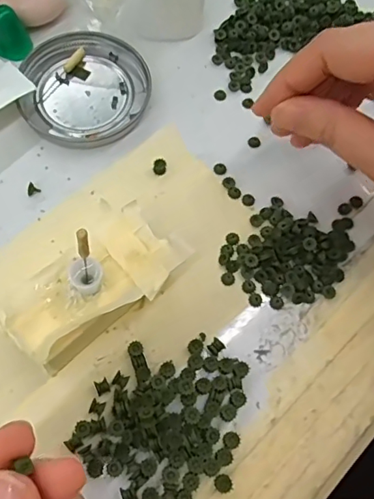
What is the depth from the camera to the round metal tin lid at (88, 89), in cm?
30.0
